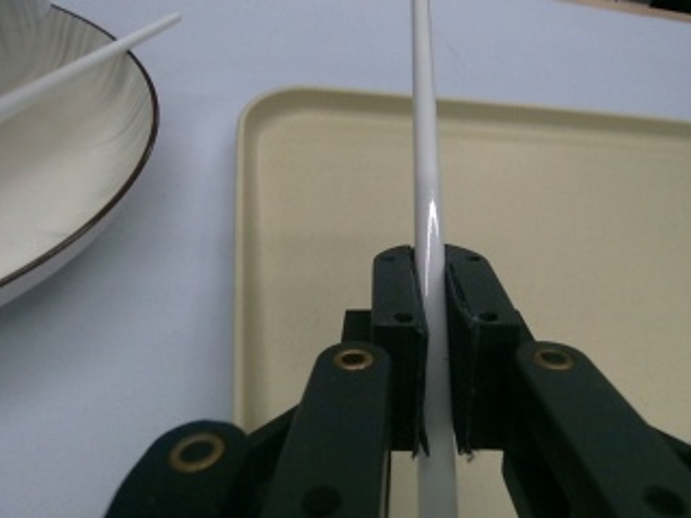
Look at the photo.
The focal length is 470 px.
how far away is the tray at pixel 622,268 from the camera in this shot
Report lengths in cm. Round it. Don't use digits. nineteen centimetres
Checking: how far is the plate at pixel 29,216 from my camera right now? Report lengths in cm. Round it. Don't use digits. sixteen centimetres
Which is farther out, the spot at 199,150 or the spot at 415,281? the spot at 199,150
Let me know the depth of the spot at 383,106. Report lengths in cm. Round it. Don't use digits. twenty-three centimetres
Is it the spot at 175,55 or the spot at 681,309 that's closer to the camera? the spot at 681,309
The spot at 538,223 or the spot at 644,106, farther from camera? the spot at 644,106
